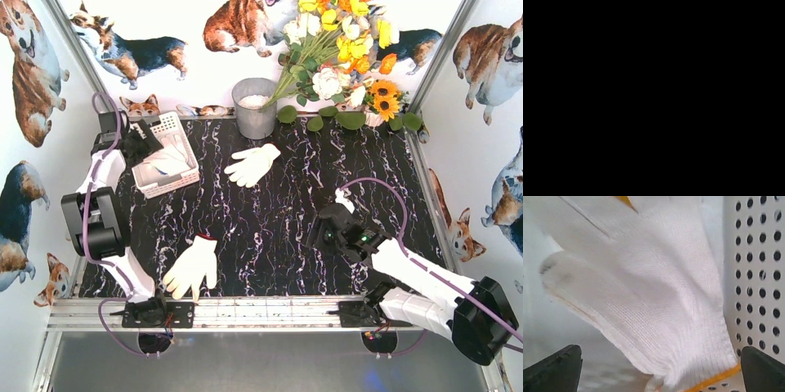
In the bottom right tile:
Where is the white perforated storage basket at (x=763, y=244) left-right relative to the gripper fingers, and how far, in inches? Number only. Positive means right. +3.2
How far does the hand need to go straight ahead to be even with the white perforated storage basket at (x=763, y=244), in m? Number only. 0.118
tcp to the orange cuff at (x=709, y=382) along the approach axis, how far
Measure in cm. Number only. 3.5
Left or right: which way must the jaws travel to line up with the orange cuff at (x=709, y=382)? right
